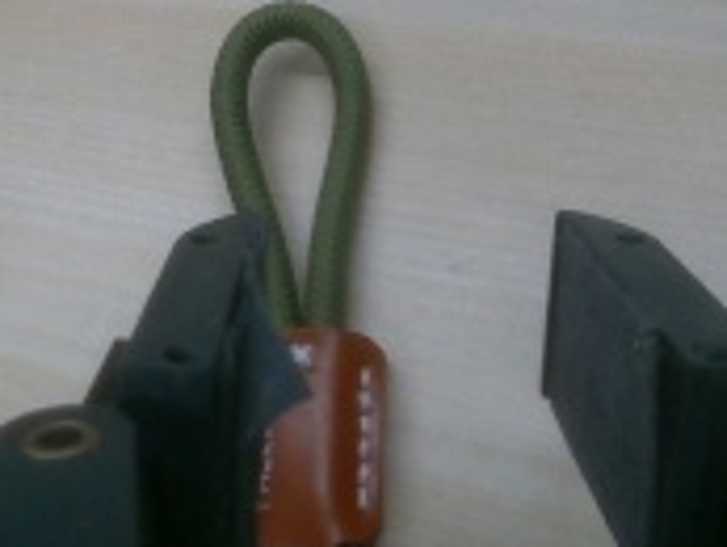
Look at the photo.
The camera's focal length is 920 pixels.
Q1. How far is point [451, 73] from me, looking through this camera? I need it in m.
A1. About 0.170m

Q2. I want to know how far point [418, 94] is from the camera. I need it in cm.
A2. About 17.0cm

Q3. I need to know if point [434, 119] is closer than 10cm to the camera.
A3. No

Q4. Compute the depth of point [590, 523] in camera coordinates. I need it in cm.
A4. About 13.8cm

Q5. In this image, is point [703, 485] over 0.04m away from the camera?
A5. Yes

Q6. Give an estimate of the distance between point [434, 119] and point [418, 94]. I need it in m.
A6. About 0.006m

